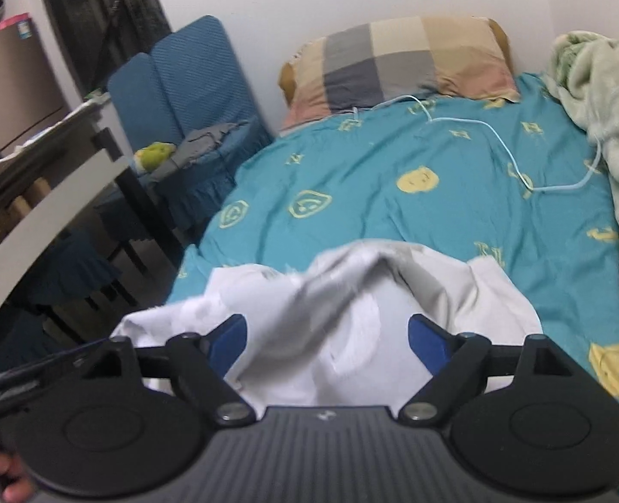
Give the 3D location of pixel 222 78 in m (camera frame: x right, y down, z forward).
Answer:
(-0.405, -0.782, 1.269)

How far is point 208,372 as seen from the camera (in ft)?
0.243

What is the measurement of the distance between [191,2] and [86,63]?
0.876 metres

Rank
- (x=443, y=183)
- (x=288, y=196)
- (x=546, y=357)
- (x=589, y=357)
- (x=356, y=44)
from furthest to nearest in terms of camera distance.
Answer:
1. (x=356, y=44)
2. (x=288, y=196)
3. (x=443, y=183)
4. (x=589, y=357)
5. (x=546, y=357)

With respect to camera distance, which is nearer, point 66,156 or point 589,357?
point 589,357

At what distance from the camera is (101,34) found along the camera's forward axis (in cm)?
123.7

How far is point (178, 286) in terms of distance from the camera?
555 millimetres

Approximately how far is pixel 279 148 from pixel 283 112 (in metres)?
0.592

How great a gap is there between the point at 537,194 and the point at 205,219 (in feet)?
3.885

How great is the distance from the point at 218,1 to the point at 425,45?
36.49 inches

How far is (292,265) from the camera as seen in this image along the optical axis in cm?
49.6

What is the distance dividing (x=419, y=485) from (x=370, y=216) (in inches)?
19.59

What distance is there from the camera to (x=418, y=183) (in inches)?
21.44

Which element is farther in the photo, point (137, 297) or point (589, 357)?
point (137, 297)

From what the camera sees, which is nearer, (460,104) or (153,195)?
(460,104)

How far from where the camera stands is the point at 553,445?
0.120ft

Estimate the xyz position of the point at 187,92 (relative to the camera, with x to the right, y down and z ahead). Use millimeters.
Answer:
(-579, -737, 1292)

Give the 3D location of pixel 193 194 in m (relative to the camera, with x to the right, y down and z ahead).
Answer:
(-0.459, -0.220, 1.195)

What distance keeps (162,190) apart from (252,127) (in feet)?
1.498

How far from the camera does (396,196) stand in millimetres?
534

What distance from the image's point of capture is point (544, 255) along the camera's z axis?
340 millimetres

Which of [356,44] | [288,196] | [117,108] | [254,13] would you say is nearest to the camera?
[288,196]

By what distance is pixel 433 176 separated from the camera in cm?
54.6
